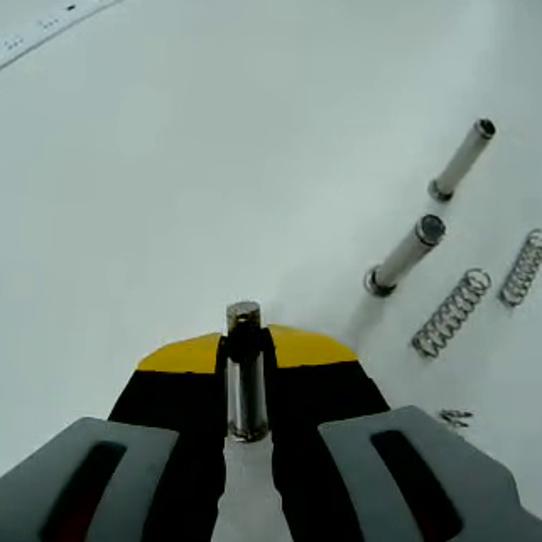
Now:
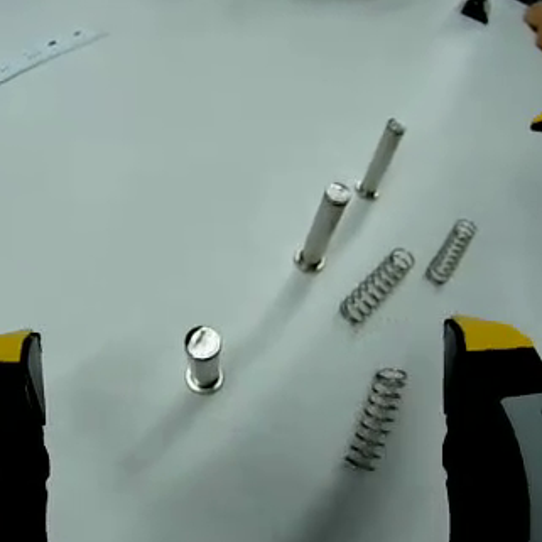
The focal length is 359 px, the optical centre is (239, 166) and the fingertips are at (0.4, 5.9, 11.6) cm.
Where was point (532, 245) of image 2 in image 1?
out of view
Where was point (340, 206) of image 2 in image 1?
[430, 245]
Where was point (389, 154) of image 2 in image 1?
[473, 155]
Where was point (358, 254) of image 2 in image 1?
[431, 272]
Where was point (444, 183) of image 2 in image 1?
[517, 180]
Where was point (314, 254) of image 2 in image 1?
[389, 278]
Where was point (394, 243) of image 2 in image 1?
[469, 261]
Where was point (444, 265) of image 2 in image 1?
[518, 284]
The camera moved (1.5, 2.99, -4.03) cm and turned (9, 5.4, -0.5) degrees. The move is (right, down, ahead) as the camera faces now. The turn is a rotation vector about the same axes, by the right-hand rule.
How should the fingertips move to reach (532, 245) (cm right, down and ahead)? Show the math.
Same point in image 1: out of view, so can't triangulate
Depth ≈ 20.8 cm
Right of the camera ≈ 23.2 cm
Down from the camera ≈ 6.3 cm
From the fingertips = (right, down, depth) − fingertips = (23.2, 6.3, 20.8) − (0.4, 5.9, 11.6) = (22.8, 0.4, 9.2) cm
Would closing now pinch that exact spot? no
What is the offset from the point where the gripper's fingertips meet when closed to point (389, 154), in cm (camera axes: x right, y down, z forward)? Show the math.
Same point in image 1: (473, 155)
Lens distortion: large, but it has little effect on this depth
With the camera's turn undone = (473, 155) rotated by (-9, -5.4, 0.5) degrees = (429, 213)
Disparity in y = 213 − 154 = 59 px
Pixels from centre = 213 − 166 = 47 px
Depth = (focal length × move down − pixels from centre × move ahead) / disparity = (359 × 2.99 − 47 × (-4.03)) / 59 = (1073.41 − (-189.41)) / 59 = 1262.82 / 59 = 21.4 cm
Right of the camera ≈ 9.5 cm
Down from the camera ≈ -0.7 cm
From the fingertips = (right, down, depth) − fingertips = (9.5, -0.7, 21.4) − (0.4, 5.9, 11.6) = (9.1, -6.6, 9.8) cm
Would closing now pinch that exact spot? no
